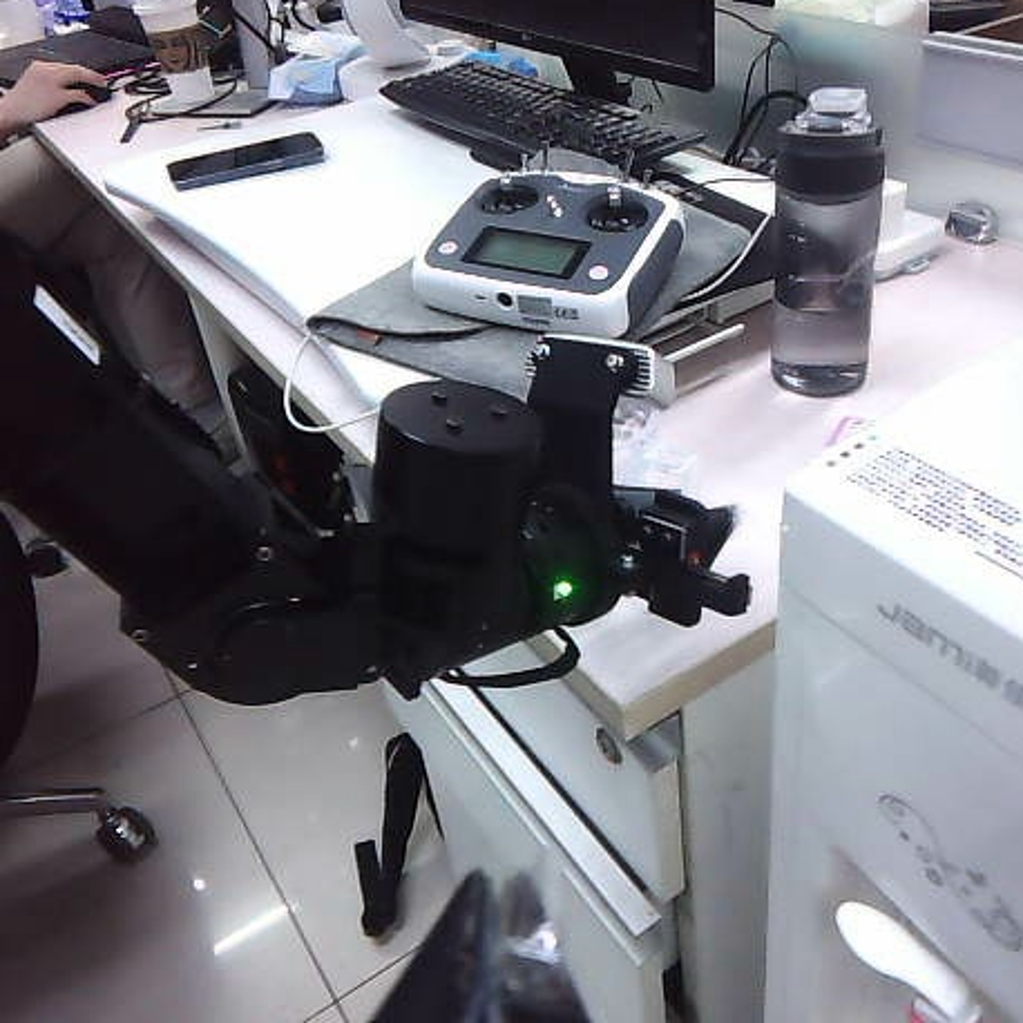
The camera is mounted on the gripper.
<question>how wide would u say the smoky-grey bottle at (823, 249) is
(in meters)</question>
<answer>About 0.067 meters</answer>
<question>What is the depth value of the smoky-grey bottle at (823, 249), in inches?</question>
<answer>About 26.9 inches</answer>
